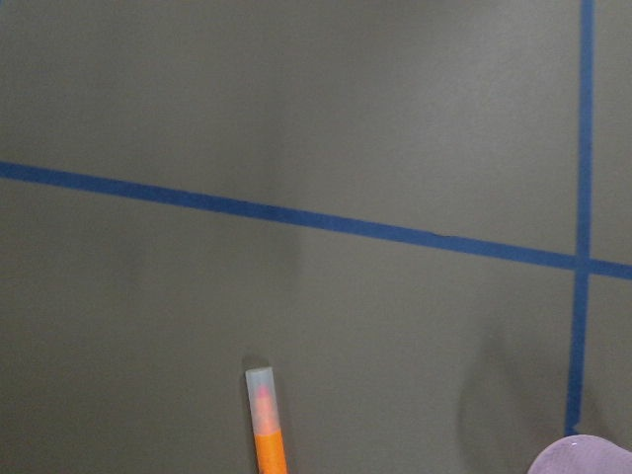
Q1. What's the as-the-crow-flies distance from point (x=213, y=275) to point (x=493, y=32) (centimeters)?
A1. 26.7

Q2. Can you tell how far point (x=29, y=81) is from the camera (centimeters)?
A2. 29.7

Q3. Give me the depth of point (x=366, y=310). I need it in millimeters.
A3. 296

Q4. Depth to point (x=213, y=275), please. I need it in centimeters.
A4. 29.1

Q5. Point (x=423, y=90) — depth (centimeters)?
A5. 32.3

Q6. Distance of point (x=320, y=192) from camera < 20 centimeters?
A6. no

